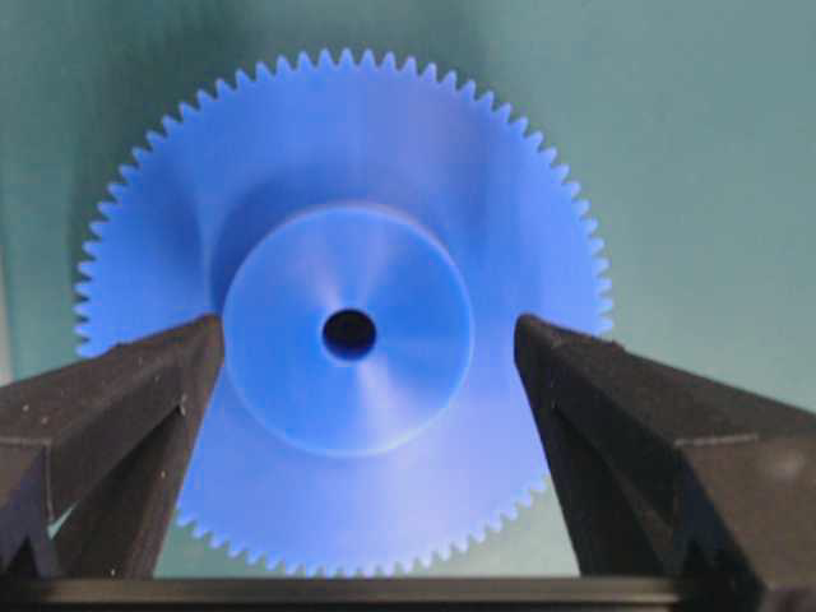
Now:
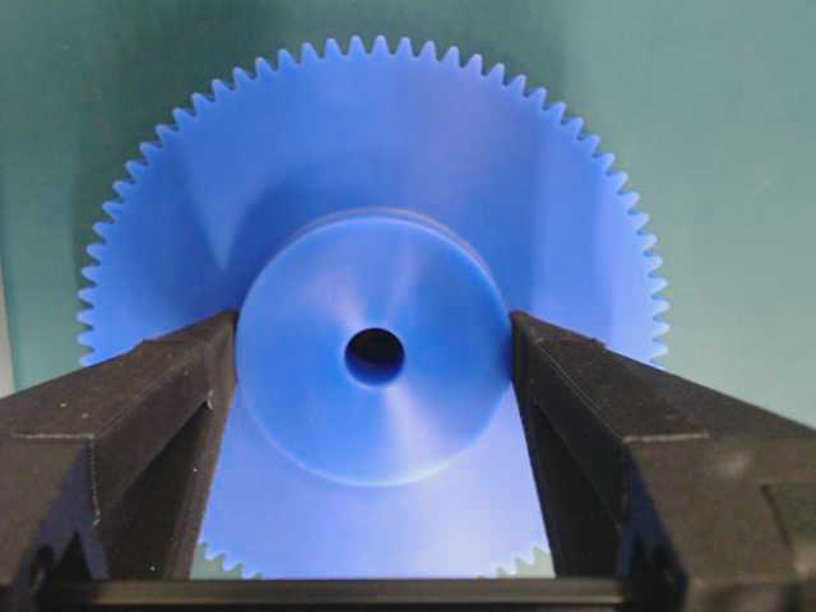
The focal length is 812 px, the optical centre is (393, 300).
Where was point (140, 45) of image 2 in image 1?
[131, 61]
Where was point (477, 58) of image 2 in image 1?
[432, 67]
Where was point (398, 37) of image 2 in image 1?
[362, 50]
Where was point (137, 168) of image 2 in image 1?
[129, 172]
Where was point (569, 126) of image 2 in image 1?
[515, 125]
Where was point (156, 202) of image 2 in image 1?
[146, 197]
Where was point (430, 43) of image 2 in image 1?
[390, 55]
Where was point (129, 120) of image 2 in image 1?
[120, 128]
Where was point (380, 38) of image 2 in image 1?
[346, 51]
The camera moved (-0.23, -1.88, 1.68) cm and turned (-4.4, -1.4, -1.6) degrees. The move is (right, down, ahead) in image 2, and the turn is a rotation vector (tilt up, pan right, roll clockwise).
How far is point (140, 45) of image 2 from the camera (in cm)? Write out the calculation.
Match in image 1: (131, 61)
Lens distortion: small
Without the rotation = (131, 61) rotated by (4.4, 1.4, 1.6) degrees = (154, -14)
Shift in y = -14 - 45 = -59 px
Pixels from centre = -14 - 300 = -314 px
Depth = (focal length × move down - pixels from centre × move ahead) / shift = (812 × (-1.88) - (-314) × 1.68) / (-59) = (-1526.56 - (-527.52)) / (-59) = -999.04 / (-59) = 16.9 cm
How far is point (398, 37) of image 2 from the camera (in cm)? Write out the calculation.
Match in image 1: (362, 50)
Lens distortion: small
Without the rotation = (362, 50) rotated by (4.4, 1.4, 1.6) degrees = (389, -20)
Shift in y = -20 - 37 = -57 px
Pixels from centre = -20 - 300 = -320 px
Depth = (focal length × move down - pixels from centre × move ahead) / shift = (812 × (-1.88) - (-320) × 1.68) / (-57) = (-1526.56 - (-537.6)) / (-57) = -988.96 / (-57) = 17.4 cm
